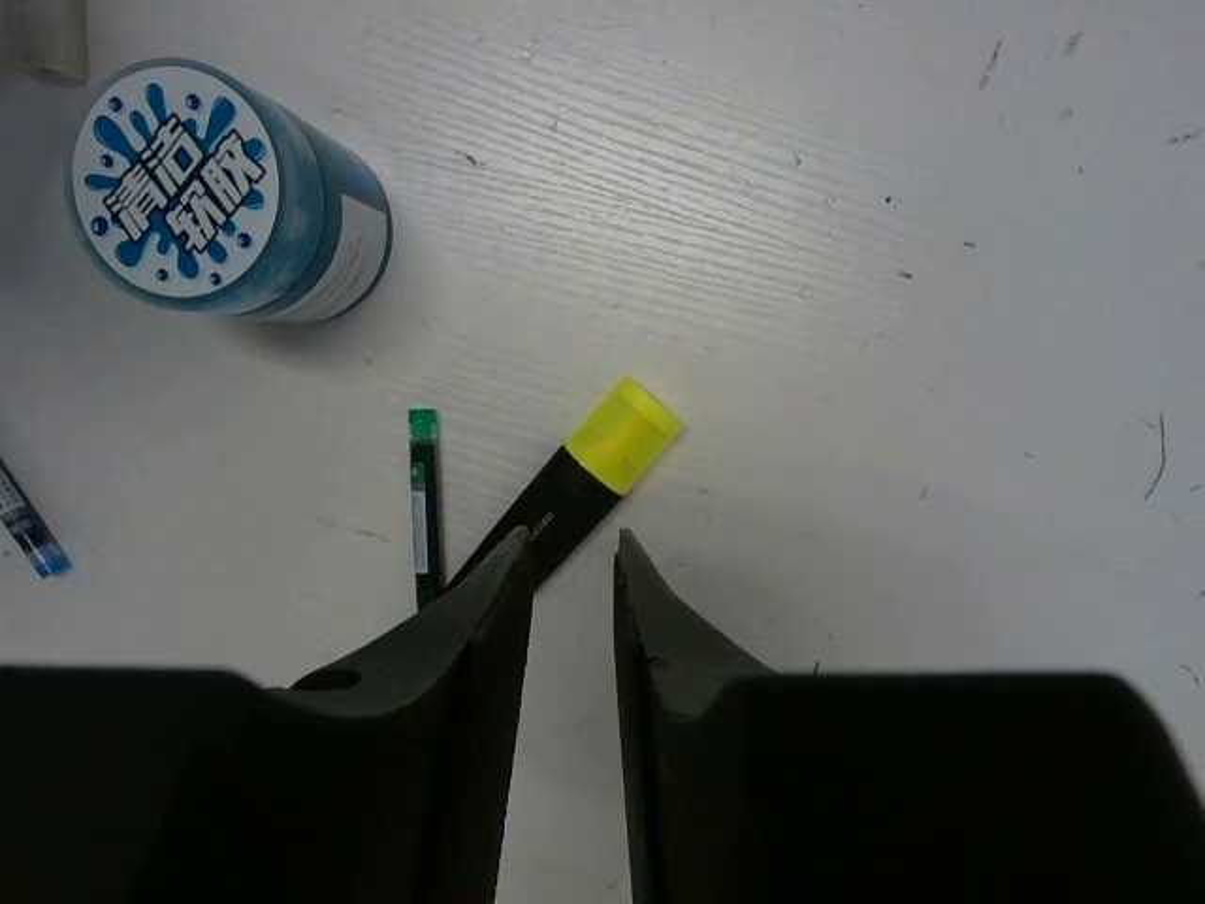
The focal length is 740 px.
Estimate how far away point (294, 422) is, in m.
0.269
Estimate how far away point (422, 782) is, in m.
0.070
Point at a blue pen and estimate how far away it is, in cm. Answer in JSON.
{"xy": [19, 513], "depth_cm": 27.9}
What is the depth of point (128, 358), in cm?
27.1
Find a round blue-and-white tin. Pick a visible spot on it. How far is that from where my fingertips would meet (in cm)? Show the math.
Where the fingertips would meet: pixel (571, 545), depth ≈ 14.9 cm
Round blue-and-white tin: pixel (215, 206), depth ≈ 19.0 cm
Ahead = object depth − fingertip depth = 19.0 − 14.9 = 4.1 cm
Right of the fingertips ≈ -9.5 cm
Down from the fingertips ≈ -8.3 cm
Distance = √(ahead² + right² + down²) = √(4.1² + (-9.5)² + (-8.3)²) = 13.3 cm
